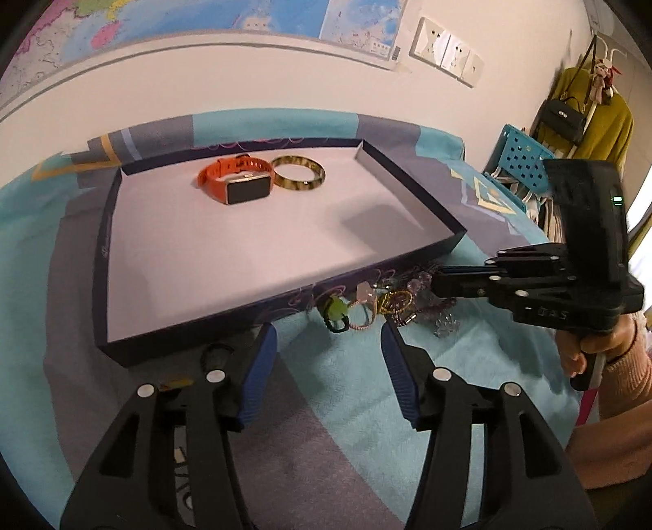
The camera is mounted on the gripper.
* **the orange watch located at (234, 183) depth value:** 19.0 cm
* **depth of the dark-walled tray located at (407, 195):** 27.2 cm
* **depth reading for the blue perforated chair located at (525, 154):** 60.0 cm
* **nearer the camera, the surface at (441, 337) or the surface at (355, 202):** the surface at (441, 337)
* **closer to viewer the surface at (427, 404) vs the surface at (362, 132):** the surface at (427, 404)
